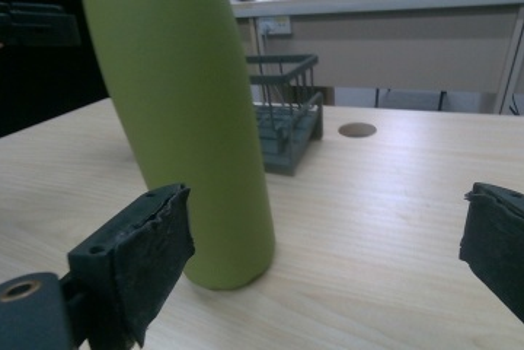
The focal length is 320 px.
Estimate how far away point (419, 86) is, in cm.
150.9
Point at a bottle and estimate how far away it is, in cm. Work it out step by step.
Pixel: (191, 131)
Endpoints: (133, 151), (256, 119)
Size in pixels = sqrt((256 - 133)**2 + (151 - 119)**2) = 127 px
Physical size ~ 6.6 cm
Depth = focal length * physical size / size in pixels = 320 * 6.6 / 127 = 16.6 cm
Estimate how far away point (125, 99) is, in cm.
14.6
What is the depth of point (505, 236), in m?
0.08
